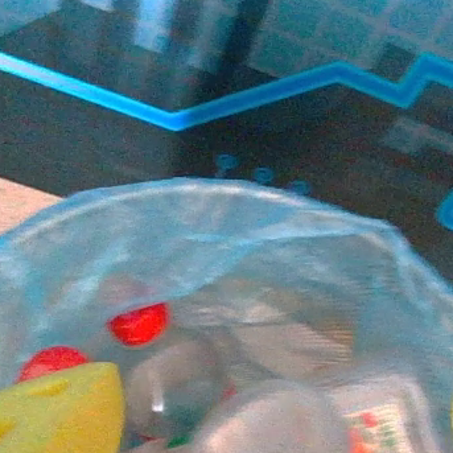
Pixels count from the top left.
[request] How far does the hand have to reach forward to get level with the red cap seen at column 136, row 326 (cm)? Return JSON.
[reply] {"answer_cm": 12.3}
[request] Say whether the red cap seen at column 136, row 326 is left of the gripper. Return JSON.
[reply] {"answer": true}
